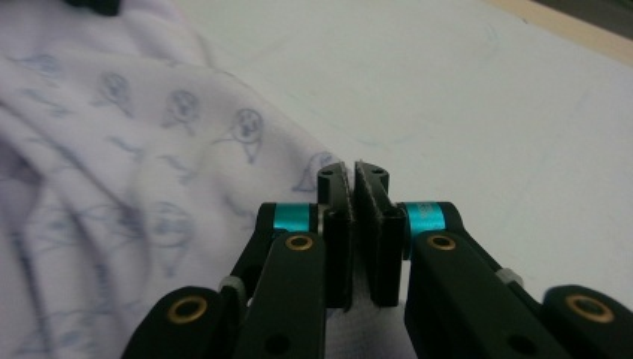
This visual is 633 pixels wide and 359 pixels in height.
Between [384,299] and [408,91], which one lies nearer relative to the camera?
[384,299]

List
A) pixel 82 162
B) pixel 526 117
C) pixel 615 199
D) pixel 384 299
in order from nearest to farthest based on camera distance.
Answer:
pixel 384 299 → pixel 82 162 → pixel 615 199 → pixel 526 117

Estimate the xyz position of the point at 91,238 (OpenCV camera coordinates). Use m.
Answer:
(-0.099, 0.026, 0.142)

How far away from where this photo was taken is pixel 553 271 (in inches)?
6.50

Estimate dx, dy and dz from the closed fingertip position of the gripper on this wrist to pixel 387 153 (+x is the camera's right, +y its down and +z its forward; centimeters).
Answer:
(3.5, -2.2, 8.9)

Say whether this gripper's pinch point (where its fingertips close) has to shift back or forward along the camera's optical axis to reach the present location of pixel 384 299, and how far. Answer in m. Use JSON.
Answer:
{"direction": "back", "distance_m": 0.029}

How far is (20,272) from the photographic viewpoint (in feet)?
0.427

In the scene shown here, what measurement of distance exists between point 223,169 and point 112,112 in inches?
3.11

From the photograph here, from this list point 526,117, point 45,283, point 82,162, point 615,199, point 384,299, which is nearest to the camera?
point 384,299

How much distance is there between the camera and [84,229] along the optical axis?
0.145 m

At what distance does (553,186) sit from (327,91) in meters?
0.152

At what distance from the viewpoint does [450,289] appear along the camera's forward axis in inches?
2.23

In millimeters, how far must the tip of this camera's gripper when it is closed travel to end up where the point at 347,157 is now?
90

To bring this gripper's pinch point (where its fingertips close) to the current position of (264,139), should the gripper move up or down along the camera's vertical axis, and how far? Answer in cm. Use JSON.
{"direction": "up", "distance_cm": 2.6}

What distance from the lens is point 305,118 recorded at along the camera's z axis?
0.215 m

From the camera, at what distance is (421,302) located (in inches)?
2.61

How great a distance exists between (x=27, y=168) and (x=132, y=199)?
2.58 inches

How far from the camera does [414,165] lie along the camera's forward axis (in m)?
0.197

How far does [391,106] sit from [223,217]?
0.137 meters

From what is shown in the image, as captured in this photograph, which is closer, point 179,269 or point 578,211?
point 179,269

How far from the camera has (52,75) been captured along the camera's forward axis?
18.9cm

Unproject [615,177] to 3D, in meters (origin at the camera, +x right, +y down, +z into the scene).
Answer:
(0.181, -0.001, 0.195)

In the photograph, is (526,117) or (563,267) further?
(526,117)

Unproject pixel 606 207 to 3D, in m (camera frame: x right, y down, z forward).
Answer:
(0.166, 0.016, 0.184)

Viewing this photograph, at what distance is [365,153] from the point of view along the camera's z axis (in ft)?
0.660

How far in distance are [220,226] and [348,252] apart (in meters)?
0.082

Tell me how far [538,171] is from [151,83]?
0.232 m
